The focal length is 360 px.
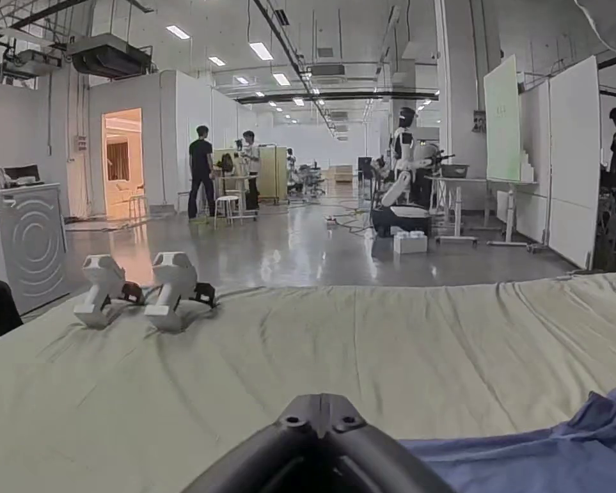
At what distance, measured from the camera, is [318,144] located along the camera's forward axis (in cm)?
722.3

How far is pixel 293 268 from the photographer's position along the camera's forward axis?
3301 mm

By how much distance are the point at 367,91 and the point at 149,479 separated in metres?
7.763

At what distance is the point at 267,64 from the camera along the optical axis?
7278 mm

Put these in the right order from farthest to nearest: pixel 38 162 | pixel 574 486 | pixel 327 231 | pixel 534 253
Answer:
pixel 38 162, pixel 327 231, pixel 534 253, pixel 574 486

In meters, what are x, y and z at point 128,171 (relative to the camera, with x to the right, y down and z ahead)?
(-3.820, -1.586, 7.028)

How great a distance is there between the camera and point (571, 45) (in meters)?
5.413

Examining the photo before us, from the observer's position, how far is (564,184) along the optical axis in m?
2.821

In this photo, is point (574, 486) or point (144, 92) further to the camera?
point (144, 92)

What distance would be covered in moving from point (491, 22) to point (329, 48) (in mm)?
3628

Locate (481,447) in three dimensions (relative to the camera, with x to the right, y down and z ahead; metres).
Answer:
(0.225, 0.265, 0.395)

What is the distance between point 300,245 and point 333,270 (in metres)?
1.053

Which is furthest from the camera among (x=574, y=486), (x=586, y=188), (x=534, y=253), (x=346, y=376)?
(x=534, y=253)

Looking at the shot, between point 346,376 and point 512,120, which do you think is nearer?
point 346,376

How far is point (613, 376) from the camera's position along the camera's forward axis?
1.580ft

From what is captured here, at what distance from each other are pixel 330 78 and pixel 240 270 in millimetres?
5664

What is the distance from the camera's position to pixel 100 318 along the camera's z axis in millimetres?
829

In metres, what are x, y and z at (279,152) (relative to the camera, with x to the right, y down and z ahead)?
(-0.563, -1.816, 6.861)

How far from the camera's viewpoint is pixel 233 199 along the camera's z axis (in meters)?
5.719

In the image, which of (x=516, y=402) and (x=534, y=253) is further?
(x=534, y=253)

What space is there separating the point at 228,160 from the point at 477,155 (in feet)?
14.082

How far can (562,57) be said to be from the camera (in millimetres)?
5550

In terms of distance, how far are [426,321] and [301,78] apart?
7386 mm
